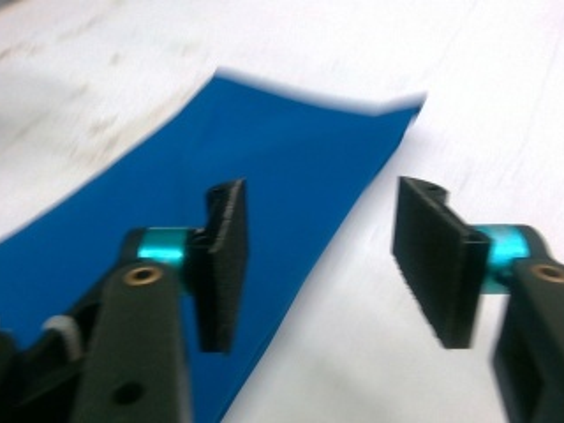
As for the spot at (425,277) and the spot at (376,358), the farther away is the spot at (376,358).
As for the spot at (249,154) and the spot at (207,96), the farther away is the spot at (207,96).
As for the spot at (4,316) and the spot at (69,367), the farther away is the spot at (4,316).
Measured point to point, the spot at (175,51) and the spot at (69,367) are 36.7 cm apart.
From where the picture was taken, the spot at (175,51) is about 37.3 cm away.
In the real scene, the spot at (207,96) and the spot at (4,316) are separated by 19.7 cm, point to point.
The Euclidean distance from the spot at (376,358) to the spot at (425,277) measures 7.9 cm.
